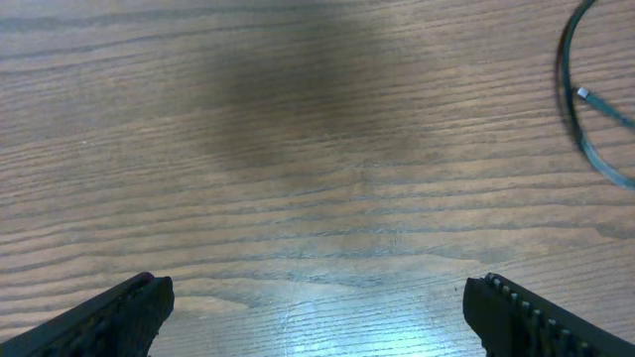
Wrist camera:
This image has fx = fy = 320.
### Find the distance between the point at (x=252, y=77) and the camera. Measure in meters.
Close to 0.229 metres.

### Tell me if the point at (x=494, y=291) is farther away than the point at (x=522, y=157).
No

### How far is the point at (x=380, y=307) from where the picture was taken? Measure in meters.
The camera is 0.218 metres from the point at (x=380, y=307).

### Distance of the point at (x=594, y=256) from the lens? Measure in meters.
0.214 metres from the camera.

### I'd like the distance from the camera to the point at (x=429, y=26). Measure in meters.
The depth is 0.226 metres.

